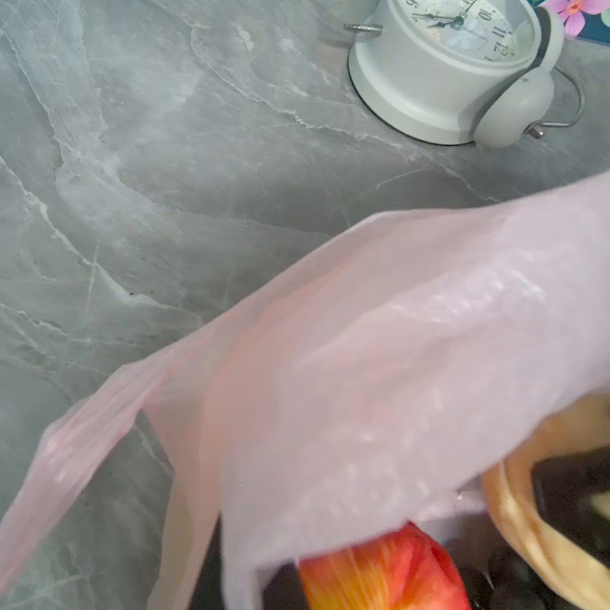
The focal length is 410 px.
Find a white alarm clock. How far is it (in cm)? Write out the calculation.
Location: (455, 50)
Opposite edges: (354, 24), (552, 81)
Span in the image = √((552 − 354)² + (81 − 24)²) = 206 px
Actual span ≈ 12.2 cm
Distance = focal length × actual span / span in the image = 410 × 12.2 / 206 = 24.3 cm
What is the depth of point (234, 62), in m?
0.29
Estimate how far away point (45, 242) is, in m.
0.21
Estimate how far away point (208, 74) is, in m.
0.28
